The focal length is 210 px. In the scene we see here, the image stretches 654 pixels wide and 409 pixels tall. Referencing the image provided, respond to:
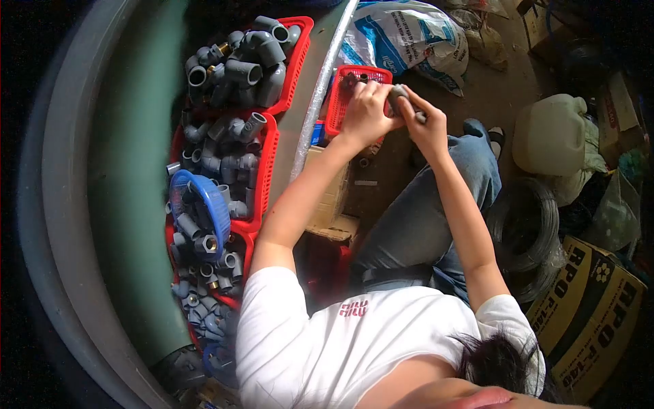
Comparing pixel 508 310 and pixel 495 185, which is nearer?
pixel 508 310

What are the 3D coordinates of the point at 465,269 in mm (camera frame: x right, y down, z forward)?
(240, 112, 333)

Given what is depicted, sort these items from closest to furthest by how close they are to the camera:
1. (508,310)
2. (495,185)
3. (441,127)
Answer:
(508,310) < (441,127) < (495,185)

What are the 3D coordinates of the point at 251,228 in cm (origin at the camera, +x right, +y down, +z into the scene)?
(-15.1, 3.2, 34.1)

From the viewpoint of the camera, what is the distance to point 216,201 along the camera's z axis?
0.286 meters

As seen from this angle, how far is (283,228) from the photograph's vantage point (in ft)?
1.074

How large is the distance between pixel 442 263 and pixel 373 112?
36.2cm

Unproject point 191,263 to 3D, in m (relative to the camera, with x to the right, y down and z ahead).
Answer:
(-0.339, 0.122, 0.385)

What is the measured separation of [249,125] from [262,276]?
8.69 inches

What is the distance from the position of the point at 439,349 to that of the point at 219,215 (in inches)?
13.86

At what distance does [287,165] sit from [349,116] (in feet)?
0.485

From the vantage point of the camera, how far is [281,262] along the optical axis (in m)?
0.314

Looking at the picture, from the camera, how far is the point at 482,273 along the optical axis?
0.946 ft

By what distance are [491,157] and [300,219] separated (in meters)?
0.402

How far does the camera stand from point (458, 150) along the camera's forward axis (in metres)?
0.349

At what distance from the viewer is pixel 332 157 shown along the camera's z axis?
32.6 cm

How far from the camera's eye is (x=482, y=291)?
27.3 centimetres

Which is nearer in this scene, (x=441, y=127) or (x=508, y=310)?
(x=508, y=310)

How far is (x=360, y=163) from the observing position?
0.973 metres

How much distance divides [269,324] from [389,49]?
973 millimetres

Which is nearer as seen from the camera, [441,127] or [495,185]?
[441,127]

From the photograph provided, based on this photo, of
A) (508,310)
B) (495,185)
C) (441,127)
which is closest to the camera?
(508,310)

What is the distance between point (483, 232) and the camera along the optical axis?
306mm
